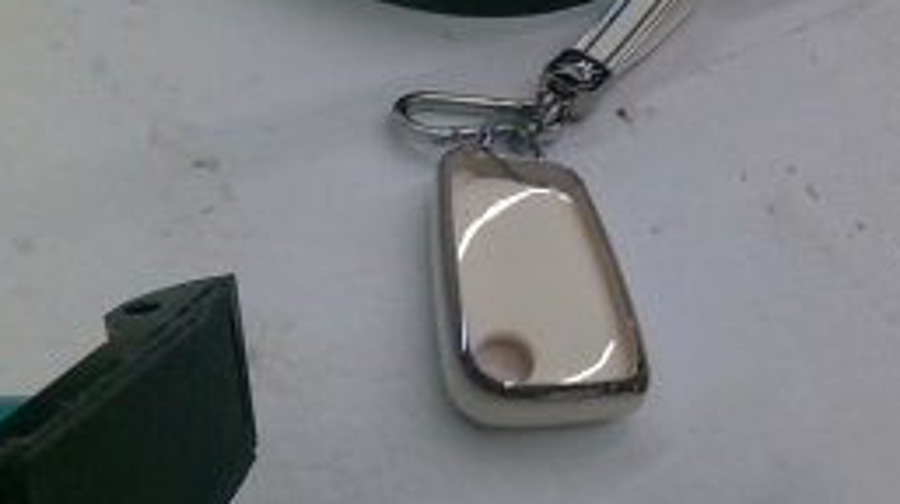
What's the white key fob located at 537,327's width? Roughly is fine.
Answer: I'd put it at 4 centimetres.
